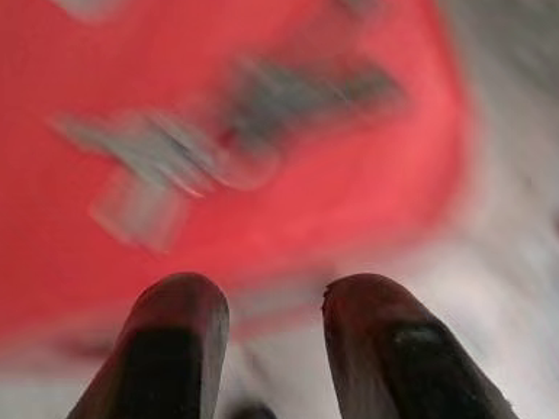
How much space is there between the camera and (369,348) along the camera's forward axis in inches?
2.86

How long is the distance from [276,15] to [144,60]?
54 millimetres

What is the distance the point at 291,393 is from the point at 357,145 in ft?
1.544

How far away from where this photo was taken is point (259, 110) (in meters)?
0.224

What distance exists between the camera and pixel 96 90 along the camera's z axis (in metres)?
0.225

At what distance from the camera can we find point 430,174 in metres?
0.225

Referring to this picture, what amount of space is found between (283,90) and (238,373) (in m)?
0.472

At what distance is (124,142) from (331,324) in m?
0.149

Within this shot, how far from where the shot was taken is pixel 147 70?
0.743 feet

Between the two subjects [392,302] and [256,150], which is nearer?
[392,302]

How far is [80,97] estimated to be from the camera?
22.4 cm

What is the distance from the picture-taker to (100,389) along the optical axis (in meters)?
0.063

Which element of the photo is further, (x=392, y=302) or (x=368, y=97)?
(x=368, y=97)

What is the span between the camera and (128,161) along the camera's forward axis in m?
0.220

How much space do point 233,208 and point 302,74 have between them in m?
0.058

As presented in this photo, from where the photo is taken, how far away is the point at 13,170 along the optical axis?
220mm

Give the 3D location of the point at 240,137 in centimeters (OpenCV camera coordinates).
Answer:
(-1.5, -2.7, 22.3)

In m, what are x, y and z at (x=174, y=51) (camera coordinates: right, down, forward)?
(-0.041, -0.061, 0.228)

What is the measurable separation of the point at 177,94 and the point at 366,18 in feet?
0.257

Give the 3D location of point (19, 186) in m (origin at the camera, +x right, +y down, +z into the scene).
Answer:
(-0.099, -0.009, 0.219)

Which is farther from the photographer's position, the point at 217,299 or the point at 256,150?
the point at 256,150
